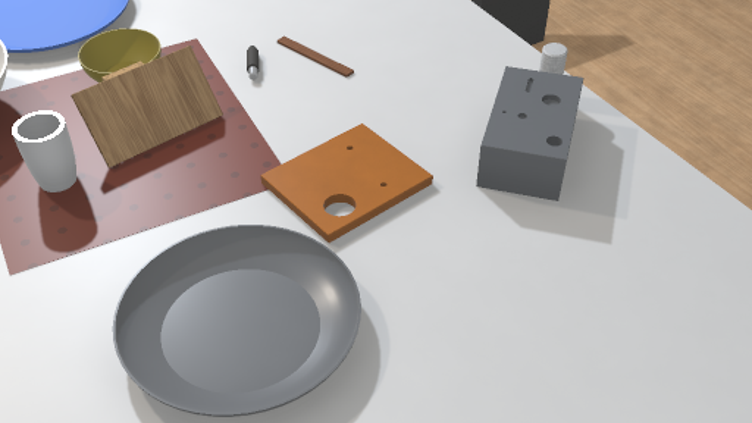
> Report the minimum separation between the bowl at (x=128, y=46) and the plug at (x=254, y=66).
9.1 centimeters
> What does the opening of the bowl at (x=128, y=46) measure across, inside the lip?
8.4 centimeters
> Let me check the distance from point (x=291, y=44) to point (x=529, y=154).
34.2 centimeters
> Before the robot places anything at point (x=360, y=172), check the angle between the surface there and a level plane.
0 degrees
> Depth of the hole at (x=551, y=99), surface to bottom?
0.6 centimeters
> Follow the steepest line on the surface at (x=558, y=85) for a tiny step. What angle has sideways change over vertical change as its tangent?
90 degrees
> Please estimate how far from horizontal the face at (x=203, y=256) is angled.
27 degrees
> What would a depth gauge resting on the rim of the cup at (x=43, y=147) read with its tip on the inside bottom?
6.1 centimeters
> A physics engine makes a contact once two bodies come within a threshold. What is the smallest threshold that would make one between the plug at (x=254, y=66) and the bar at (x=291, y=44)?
3.0 centimeters
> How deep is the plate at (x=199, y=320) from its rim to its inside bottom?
2.1 centimeters
